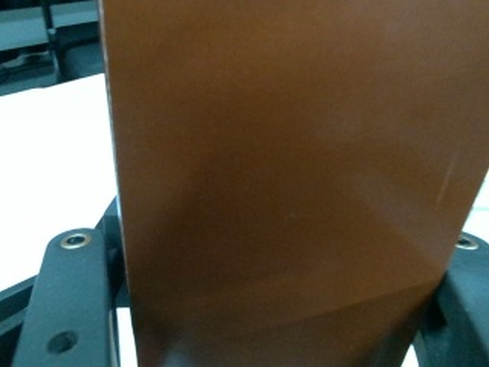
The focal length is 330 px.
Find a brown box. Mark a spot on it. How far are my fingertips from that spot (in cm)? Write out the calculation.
Where the fingertips would meet: at (255, 189), depth: about 11.2 cm
Brown box: at (300, 167), depth: about 5.5 cm
Ahead = object depth - fingertip depth = 5.5 - 11.2 = -5.7 cm
Right of the fingertips: about 0.3 cm
Down from the fingertips: about -0.5 cm
Total distance = sqrt(ahead^2 + right^2 + down^2) = sqrt((-5.7)^2 + 0.3^2 + (-0.5)^2) = 5.7 cm
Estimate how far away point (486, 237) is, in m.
0.273
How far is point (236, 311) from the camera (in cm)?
6.9
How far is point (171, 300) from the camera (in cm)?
6.7
